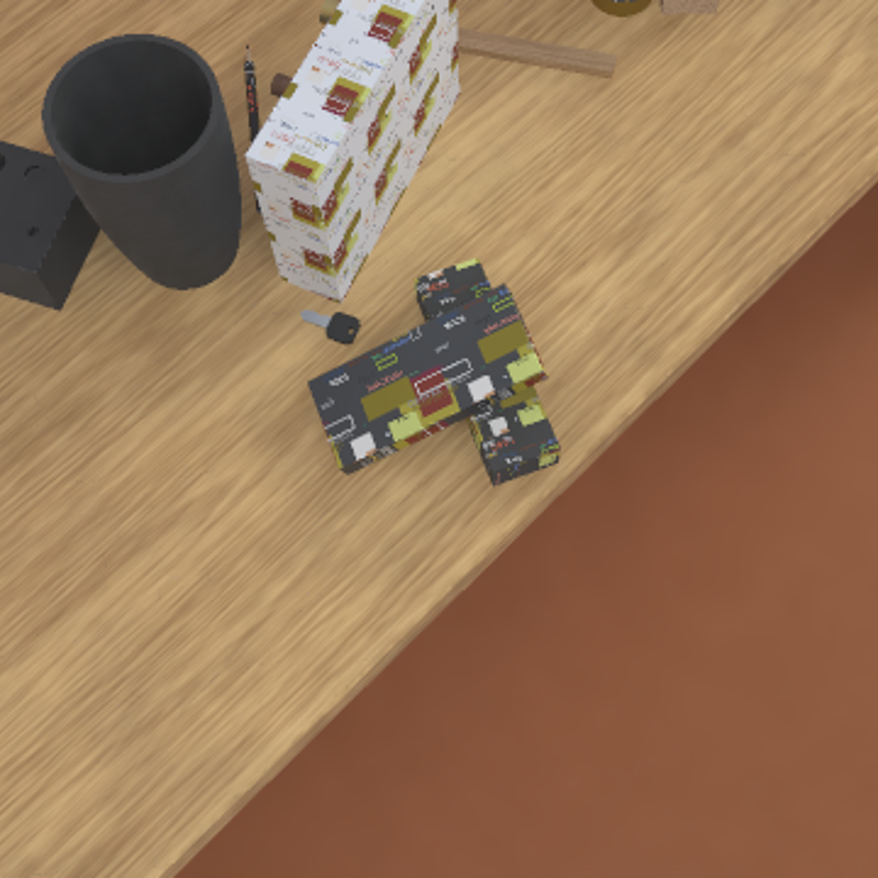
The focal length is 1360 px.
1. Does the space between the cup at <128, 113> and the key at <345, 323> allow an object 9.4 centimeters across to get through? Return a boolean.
False
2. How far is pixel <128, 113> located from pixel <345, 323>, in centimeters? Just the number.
18.4
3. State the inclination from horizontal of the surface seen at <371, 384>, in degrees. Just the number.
18
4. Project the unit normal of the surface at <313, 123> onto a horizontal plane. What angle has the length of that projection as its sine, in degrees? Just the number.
0
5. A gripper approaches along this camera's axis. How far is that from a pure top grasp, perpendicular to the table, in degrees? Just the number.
22
